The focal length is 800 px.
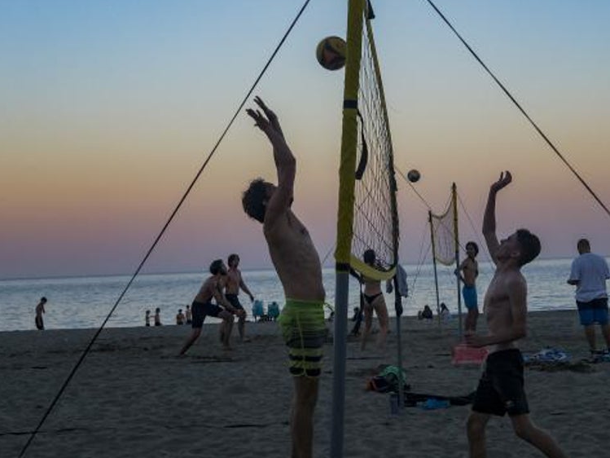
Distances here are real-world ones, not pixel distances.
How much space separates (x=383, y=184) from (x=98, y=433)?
12.4ft

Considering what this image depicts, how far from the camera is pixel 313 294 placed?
465 cm

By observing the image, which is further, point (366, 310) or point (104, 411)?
point (366, 310)

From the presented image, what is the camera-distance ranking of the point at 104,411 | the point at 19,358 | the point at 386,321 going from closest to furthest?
the point at 104,411
the point at 386,321
the point at 19,358

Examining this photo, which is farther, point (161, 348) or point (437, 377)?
point (161, 348)

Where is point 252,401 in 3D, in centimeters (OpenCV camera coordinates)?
(-58, 189, 894)

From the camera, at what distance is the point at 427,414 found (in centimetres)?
758

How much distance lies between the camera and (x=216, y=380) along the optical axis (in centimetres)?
1075

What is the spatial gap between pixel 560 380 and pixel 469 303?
214 inches

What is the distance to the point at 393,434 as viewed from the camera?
678 cm

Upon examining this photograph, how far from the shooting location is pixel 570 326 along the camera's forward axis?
18.6 m

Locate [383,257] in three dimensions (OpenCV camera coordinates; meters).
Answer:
(0.56, 0.21, 5.69)

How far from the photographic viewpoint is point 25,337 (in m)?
22.7

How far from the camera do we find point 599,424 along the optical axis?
680cm

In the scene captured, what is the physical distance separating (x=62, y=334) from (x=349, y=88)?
2183cm

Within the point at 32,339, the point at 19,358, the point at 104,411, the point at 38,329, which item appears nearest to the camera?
the point at 104,411

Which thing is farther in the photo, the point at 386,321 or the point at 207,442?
the point at 386,321

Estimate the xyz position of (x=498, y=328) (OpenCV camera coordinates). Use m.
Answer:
(1.12, 0.57, 4.58)

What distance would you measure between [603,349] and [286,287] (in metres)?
9.39

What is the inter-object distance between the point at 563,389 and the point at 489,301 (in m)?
4.62

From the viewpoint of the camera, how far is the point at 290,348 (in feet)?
15.3

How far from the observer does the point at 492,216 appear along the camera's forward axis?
524 centimetres

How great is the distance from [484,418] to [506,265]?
0.90m
